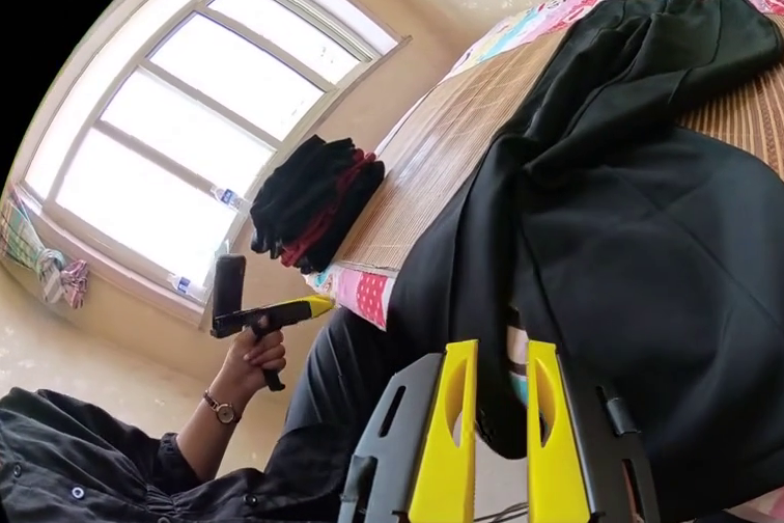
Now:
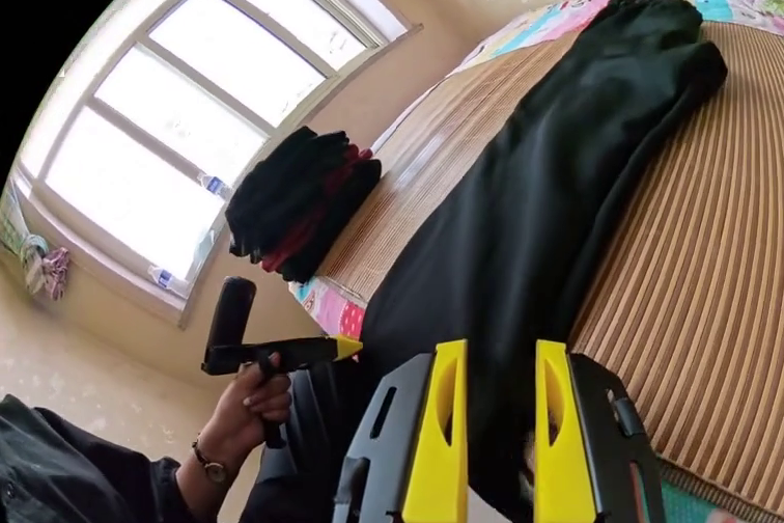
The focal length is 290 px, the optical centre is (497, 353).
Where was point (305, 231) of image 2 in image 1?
[320, 226]
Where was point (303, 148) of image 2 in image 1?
[314, 155]
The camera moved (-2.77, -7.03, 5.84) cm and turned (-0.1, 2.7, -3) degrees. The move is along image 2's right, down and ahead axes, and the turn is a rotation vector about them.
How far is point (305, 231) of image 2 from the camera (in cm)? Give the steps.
Match in image 1: (320, 226)
Lens distortion: too large to triangulate
Depth by eye ≈ 50.7 cm
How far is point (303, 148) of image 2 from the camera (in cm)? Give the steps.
Match in image 1: (314, 155)
Lens distortion: too large to triangulate
Depth by eye ≈ 42.4 cm
